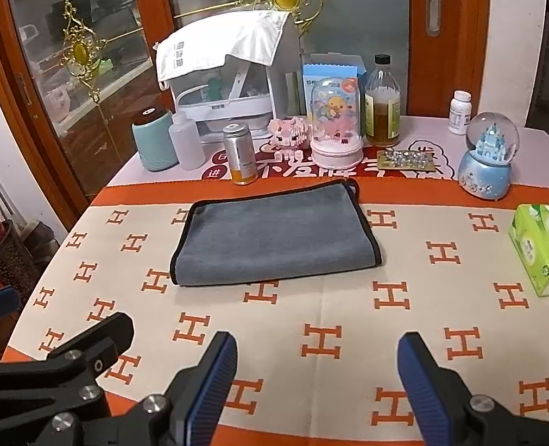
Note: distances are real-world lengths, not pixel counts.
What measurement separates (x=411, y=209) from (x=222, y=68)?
50.0cm

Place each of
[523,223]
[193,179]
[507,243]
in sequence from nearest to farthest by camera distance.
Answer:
[523,223], [507,243], [193,179]

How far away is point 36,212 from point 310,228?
154.7cm

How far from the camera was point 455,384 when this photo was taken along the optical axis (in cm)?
8.3

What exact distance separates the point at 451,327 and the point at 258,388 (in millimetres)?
245

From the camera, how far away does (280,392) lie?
13.24 inches

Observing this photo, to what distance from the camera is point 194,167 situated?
2.399ft

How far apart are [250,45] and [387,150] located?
0.360m

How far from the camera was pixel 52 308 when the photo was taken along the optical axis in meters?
0.490

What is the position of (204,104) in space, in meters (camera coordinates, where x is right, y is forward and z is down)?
(-0.164, 0.722, -0.271)

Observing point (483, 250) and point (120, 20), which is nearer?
point (483, 250)

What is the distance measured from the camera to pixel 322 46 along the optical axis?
0.758 m

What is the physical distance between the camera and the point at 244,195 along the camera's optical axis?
62.1 cm

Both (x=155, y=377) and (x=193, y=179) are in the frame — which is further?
(x=193, y=179)

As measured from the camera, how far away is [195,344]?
1.313 ft

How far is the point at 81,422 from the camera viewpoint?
76 millimetres

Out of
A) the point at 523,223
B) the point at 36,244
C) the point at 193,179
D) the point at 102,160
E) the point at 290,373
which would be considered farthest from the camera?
the point at 36,244

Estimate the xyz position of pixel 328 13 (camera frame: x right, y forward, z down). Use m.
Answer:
(0.114, 0.692, -0.517)

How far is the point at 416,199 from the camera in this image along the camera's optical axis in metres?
0.536

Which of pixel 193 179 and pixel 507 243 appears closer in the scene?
pixel 507 243

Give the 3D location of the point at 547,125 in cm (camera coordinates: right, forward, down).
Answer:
(244.7, 219.4, -98.4)

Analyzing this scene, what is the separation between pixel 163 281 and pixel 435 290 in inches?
15.63

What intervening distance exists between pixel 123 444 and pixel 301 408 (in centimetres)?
29.6
